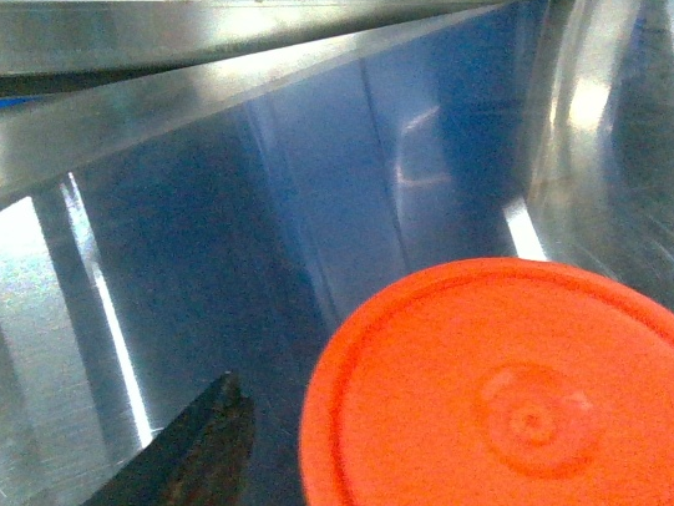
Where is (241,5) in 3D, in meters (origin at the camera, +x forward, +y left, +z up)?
(0.339, 0.062, 0.161)

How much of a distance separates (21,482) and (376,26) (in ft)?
1.149

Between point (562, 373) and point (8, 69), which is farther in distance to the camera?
point (8, 69)

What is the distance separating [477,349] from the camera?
0.072 m

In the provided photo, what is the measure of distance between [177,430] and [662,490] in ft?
0.226

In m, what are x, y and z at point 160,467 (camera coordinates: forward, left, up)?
(0.069, 0.024, -0.030)

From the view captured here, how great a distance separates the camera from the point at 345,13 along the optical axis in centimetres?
36.8

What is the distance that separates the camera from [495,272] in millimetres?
79

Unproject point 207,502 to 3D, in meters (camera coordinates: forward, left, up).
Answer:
(0.073, 0.019, -0.037)

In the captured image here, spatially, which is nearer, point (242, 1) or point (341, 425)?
point (341, 425)

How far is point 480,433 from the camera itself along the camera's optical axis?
0.221ft

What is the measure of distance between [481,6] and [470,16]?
22 mm

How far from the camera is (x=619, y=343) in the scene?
0.072 m

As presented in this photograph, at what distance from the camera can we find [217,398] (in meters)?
0.083

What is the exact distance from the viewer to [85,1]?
0.305 meters

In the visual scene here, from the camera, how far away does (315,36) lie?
1.210ft

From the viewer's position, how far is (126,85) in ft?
1.043

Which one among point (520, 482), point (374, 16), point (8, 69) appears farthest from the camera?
point (374, 16)

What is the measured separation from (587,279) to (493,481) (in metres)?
0.035

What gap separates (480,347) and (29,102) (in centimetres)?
32.4

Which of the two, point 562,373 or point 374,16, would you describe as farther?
point 374,16

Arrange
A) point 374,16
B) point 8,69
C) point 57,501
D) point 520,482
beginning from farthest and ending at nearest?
point 374,16, point 8,69, point 57,501, point 520,482
